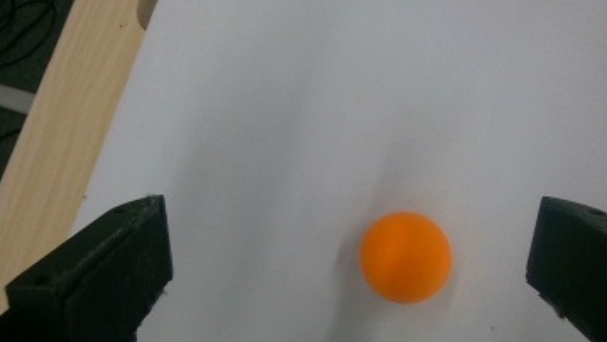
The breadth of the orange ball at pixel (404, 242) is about 0.038 m.
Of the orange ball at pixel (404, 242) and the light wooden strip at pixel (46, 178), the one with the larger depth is the light wooden strip.
